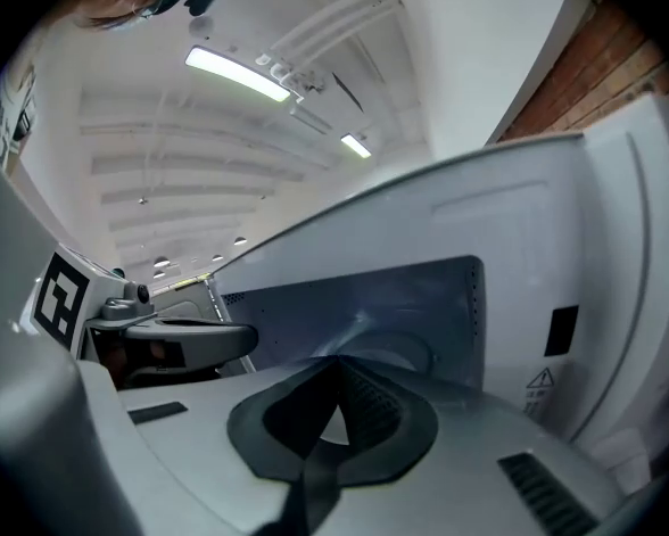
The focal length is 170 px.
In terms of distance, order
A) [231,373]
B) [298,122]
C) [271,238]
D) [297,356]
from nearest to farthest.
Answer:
[271,238] → [231,373] → [297,356] → [298,122]

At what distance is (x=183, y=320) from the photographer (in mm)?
142

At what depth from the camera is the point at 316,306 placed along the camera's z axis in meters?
0.372

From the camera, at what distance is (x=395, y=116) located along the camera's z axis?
8.411ft

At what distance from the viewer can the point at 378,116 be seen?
2.511m

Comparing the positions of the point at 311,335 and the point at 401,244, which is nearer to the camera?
the point at 401,244

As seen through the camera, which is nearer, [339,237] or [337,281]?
[339,237]

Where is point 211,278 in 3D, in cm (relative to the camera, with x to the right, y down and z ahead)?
(-17.5, 1.4, 21.3)

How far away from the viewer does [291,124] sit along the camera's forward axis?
103.89 inches

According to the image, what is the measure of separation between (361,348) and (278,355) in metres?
0.149

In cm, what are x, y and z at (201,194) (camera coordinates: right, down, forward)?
(-325.5, -182.2, 344.0)

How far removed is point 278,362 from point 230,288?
0.556ft

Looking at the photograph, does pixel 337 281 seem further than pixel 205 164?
No

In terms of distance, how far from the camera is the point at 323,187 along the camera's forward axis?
15.632ft

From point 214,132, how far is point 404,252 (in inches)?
138.58

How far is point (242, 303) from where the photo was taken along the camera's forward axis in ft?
0.800

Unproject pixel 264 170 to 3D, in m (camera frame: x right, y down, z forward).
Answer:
(-1.802, -2.513, 3.907)

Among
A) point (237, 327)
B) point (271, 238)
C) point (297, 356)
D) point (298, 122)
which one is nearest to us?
point (271, 238)

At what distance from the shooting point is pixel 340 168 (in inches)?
179.24

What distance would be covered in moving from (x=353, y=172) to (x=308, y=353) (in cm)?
510.4

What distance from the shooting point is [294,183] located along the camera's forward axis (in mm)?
4847

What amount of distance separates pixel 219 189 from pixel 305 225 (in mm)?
5108

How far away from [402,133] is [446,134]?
7.355 feet
